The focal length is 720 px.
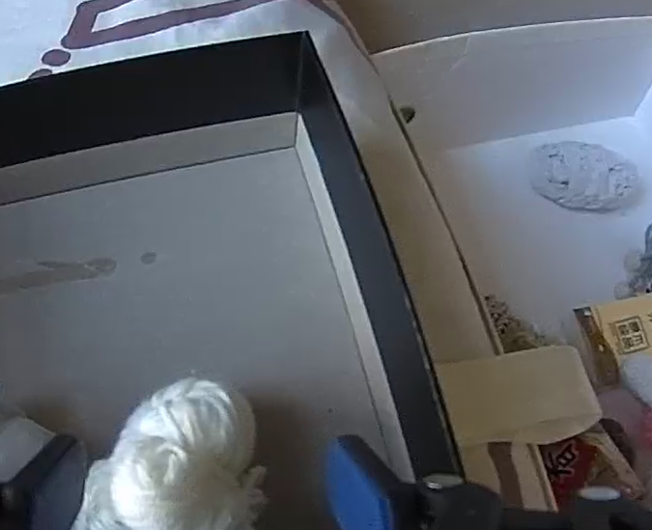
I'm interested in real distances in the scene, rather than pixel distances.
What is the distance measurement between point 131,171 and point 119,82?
49mm

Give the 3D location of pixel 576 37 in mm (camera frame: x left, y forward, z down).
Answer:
(-173, 452, -152)

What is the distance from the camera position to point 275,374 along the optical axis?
0.26 m

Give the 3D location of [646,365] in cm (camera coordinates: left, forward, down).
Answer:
(-20.4, 42.1, 6.1)

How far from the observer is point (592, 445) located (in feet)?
1.08

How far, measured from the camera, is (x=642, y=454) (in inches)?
15.63

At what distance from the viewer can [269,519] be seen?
0.765 feet

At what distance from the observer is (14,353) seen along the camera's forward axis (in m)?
0.25

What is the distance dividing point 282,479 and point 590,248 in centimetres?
32.5

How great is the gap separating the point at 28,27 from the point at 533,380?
29.0 cm

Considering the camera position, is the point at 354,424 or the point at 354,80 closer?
the point at 354,424

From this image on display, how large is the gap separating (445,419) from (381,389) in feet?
0.21

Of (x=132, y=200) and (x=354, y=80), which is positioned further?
(x=354, y=80)

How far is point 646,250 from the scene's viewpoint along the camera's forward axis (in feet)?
1.54

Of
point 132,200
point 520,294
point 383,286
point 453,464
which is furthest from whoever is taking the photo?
point 520,294

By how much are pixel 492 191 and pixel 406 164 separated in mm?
179

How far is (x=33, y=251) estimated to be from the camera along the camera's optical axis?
268mm

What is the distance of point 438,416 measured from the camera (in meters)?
0.19

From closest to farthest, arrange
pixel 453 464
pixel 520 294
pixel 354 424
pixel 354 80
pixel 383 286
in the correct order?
1. pixel 453 464
2. pixel 383 286
3. pixel 354 424
4. pixel 354 80
5. pixel 520 294

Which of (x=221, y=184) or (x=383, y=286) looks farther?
(x=221, y=184)

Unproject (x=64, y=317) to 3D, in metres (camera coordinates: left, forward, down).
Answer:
(0.098, 0.258, 0.020)

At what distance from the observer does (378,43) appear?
0.57m

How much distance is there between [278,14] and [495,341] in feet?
0.61
